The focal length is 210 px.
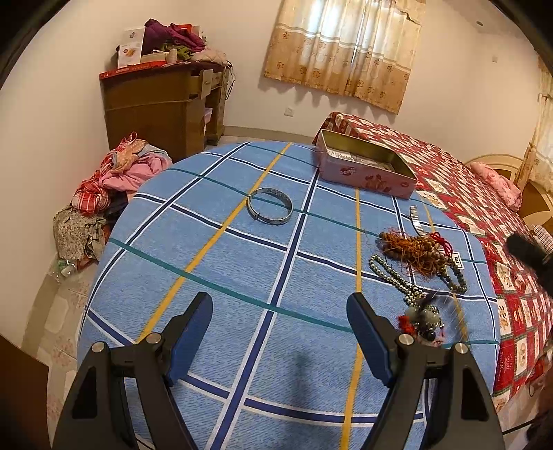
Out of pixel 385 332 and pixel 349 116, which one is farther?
pixel 349 116

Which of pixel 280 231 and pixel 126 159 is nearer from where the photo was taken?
pixel 280 231

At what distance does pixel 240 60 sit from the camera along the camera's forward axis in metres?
1.49

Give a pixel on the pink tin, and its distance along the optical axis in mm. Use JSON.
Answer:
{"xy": [366, 173], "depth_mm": 344}

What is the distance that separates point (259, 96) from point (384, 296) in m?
2.20

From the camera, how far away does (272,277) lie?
19.4 centimetres

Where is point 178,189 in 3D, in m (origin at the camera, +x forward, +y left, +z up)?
(0.257, 0.134, 0.065)

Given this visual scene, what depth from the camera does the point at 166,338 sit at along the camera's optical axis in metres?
0.07

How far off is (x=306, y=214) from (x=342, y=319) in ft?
0.49

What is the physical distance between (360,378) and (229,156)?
367mm

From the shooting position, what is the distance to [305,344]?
0.489 ft

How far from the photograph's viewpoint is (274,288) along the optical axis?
18.5 cm

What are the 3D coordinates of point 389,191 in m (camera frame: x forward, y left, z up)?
(0.363, -0.213, 0.091)

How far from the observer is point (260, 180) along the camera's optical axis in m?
0.32

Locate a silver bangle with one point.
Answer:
[270, 206]

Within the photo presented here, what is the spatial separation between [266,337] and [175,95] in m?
1.16

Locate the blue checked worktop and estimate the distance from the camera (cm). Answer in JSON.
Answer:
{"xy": [214, 270], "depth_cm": 18.4}

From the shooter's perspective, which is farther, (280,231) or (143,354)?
(280,231)

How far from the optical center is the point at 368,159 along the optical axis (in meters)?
0.47

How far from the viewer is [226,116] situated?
6.279 feet
